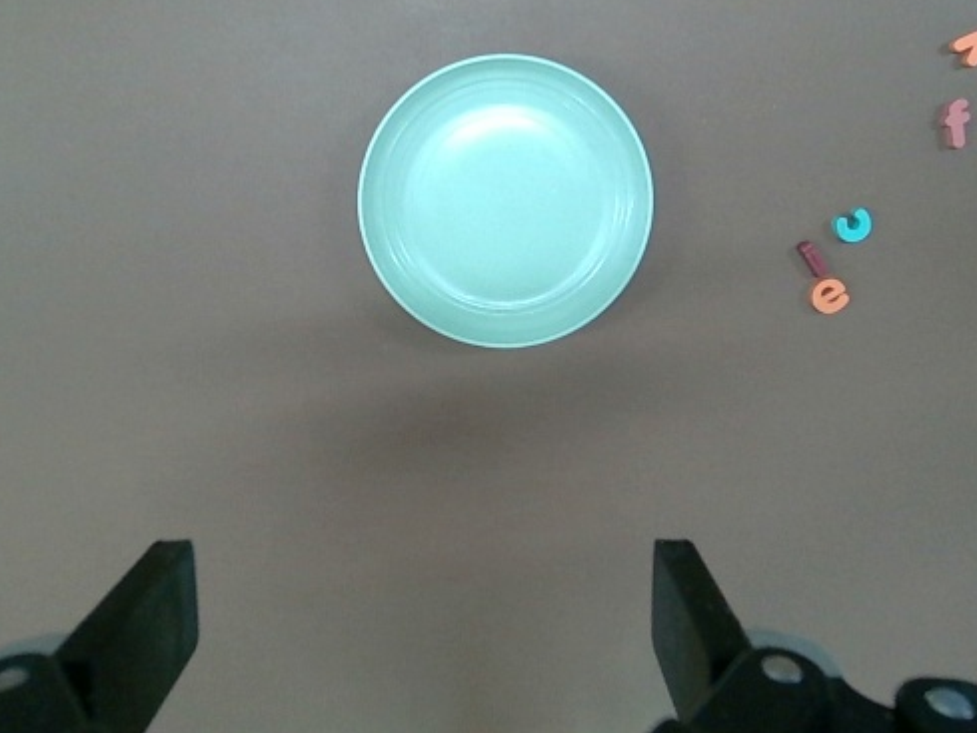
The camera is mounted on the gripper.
**Question:** i need the depth for the plate located at x=506, y=174
Answer in a sentence.
**Answer:** The estimated depth of the plate located at x=506, y=174 from the camera is 21.0 inches.

**Question:** Width of the plate located at x=506, y=174 please. Answer in a sentence.
**Answer:** The estimated width of the plate located at x=506, y=174 is 7.7 inches.

